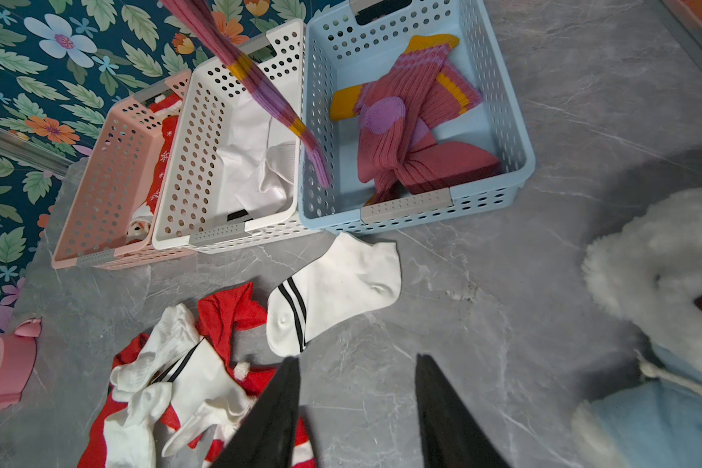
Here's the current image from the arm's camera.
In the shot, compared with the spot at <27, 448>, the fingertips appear higher.
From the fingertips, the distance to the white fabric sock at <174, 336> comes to 14.4 in.
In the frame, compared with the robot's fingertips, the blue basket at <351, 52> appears higher.
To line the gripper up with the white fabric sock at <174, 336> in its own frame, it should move 8.9 in to the left and 8.3 in down.
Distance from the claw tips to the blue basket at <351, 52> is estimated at 17.1 in.
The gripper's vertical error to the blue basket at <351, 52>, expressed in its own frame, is 3.8 in up.
